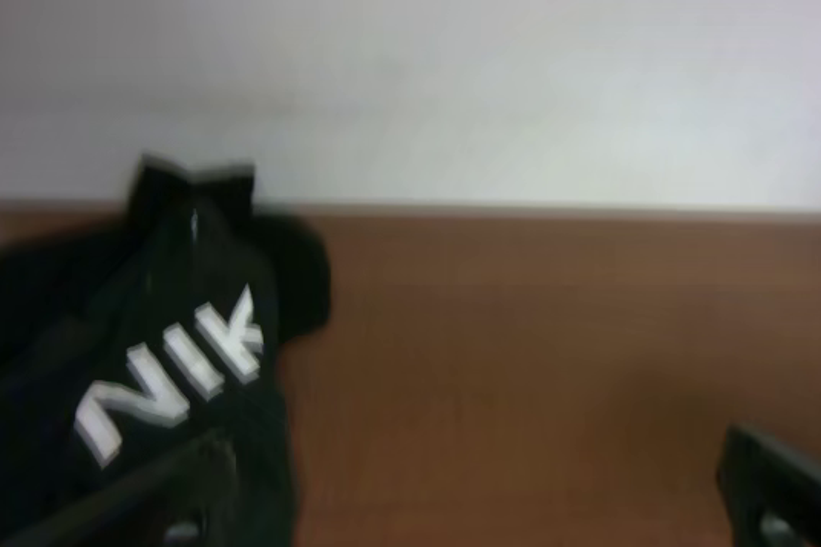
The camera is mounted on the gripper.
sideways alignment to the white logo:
left by 9.8 inches
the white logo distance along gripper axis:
8.8 inches
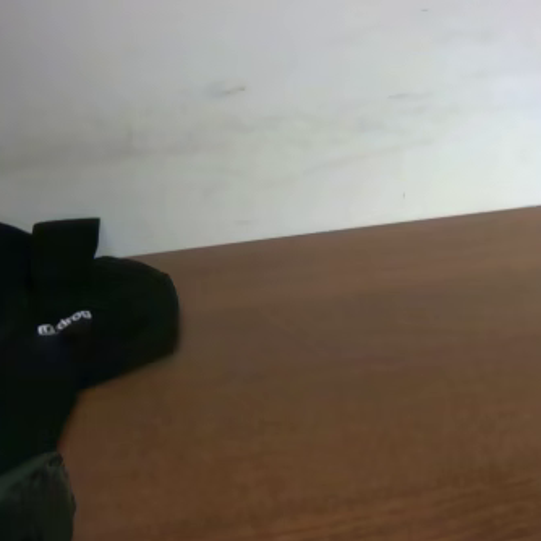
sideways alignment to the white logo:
left by 9.6 inches
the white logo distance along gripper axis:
12.5 inches
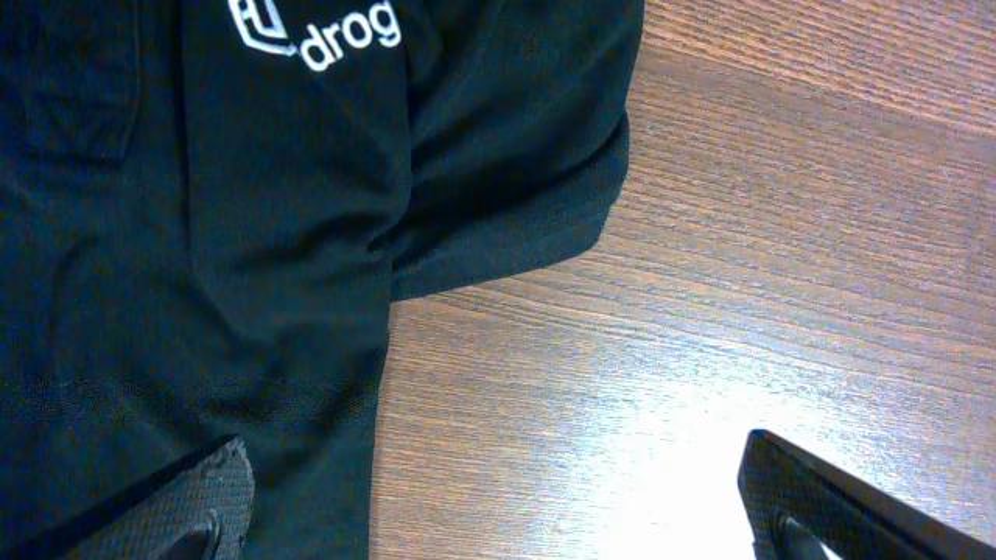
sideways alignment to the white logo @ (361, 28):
left by 1.5 inches
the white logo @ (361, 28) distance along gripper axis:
3.4 inches
